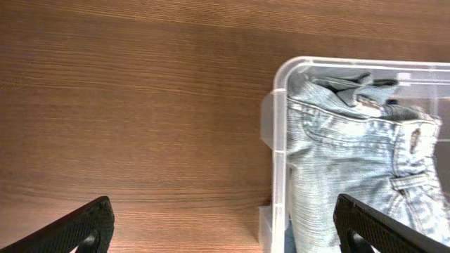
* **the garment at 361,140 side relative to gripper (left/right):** right
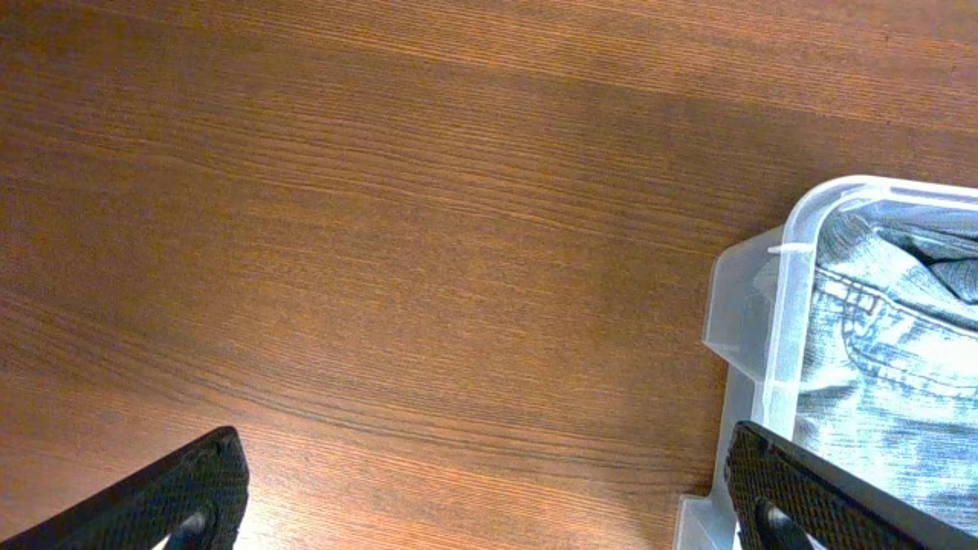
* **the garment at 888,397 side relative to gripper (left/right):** right
